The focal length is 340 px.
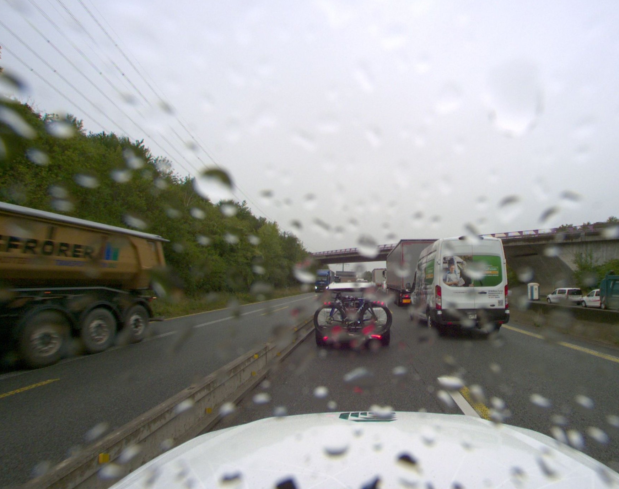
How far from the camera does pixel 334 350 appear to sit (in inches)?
273

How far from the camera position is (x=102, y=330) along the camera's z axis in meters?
8.64

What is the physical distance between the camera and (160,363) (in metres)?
6.99

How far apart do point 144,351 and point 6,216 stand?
3.58 m

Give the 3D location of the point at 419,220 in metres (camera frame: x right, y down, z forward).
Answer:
(6.33, -1.35, 18.95)

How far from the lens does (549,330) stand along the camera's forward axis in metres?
9.38

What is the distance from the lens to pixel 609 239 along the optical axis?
3935 centimetres

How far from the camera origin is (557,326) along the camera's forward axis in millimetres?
9382

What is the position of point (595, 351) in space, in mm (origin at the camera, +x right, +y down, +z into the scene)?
(6093, 2218, 6299)

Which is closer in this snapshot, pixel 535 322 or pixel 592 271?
pixel 535 322

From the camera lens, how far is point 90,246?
8560mm

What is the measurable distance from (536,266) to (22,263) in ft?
204

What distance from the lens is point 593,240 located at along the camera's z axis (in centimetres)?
4097

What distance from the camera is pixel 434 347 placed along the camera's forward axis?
26.4 ft

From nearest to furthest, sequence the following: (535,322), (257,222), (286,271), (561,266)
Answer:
(535,322) < (561,266) < (286,271) < (257,222)

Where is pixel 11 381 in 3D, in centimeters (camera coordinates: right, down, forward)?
(-475, 224, 624)

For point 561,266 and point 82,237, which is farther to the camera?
point 561,266

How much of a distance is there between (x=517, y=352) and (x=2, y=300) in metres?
9.93

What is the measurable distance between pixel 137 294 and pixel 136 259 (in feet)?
4.64

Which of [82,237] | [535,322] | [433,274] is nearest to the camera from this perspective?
[82,237]

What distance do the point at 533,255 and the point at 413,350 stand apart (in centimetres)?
5625

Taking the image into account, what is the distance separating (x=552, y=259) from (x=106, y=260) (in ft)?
184

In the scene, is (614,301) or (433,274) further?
(614,301)
